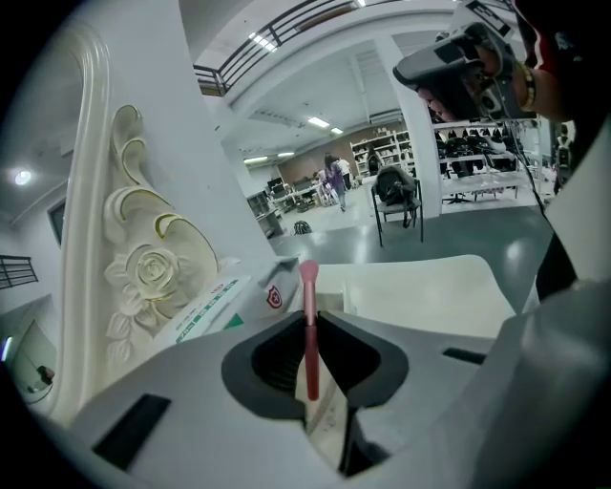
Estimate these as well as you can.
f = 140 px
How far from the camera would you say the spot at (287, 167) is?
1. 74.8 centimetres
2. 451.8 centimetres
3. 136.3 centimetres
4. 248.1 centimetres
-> 2
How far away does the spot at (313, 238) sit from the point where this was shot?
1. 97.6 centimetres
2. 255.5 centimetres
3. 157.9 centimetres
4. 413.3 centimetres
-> 2
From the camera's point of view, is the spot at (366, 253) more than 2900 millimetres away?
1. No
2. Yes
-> 1
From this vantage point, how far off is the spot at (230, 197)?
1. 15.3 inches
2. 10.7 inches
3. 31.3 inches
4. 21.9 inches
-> 2
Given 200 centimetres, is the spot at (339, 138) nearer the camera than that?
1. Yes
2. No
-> 2
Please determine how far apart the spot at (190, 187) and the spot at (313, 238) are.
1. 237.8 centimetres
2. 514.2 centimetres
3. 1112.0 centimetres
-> 1
